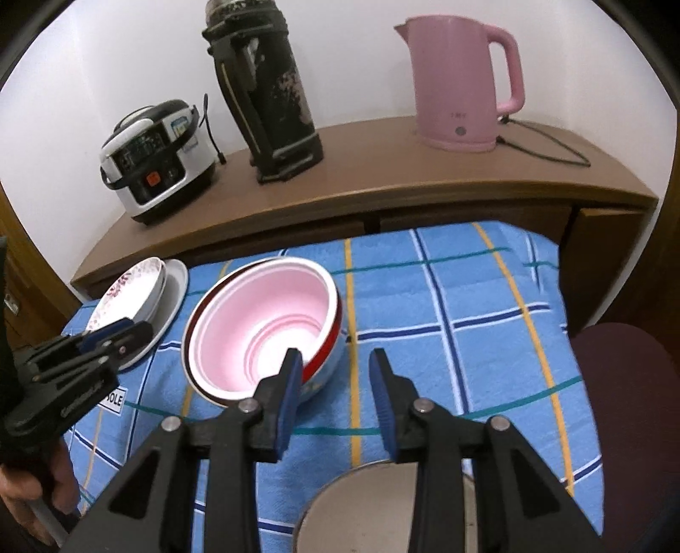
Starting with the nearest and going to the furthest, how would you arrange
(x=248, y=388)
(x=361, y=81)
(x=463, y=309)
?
(x=248, y=388)
(x=463, y=309)
(x=361, y=81)

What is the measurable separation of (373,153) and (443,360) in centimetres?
32.7

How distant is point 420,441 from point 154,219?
52.9cm

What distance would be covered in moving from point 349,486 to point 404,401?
0.221 ft

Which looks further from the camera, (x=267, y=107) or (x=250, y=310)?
(x=267, y=107)

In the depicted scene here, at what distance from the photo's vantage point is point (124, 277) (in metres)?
0.33

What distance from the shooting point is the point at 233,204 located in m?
0.34

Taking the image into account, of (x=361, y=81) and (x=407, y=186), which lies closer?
(x=407, y=186)

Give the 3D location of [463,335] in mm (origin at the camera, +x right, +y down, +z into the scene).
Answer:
(108, 37, 194)

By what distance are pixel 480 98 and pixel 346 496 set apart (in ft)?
1.54

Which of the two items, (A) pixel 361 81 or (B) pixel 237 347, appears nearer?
(B) pixel 237 347

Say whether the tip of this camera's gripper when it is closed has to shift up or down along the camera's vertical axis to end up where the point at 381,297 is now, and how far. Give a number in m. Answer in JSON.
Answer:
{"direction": "up", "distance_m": 0.031}

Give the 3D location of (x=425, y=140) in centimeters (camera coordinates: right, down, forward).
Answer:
(15.3, -24.8, 35.7)

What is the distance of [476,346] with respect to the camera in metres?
0.18

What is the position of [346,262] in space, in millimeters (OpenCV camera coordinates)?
(15, -31, 277)

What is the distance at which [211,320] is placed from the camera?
0.19 meters

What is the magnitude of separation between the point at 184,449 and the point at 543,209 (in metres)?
0.45

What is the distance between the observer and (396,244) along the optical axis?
28.0cm

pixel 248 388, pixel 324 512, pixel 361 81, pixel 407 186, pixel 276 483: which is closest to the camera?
pixel 324 512

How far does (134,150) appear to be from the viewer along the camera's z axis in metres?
0.29

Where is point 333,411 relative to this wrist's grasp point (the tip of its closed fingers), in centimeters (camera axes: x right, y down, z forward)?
(0.0, 5.3, 4.9)

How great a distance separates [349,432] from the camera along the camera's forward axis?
166 mm

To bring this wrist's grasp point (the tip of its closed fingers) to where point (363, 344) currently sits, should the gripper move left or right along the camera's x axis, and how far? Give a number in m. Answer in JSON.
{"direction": "right", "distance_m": 0.025}

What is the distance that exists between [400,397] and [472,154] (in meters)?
0.39

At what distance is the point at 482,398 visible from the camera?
6.17 inches

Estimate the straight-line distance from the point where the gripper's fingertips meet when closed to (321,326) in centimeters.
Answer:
7.1

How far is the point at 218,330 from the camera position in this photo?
200 millimetres
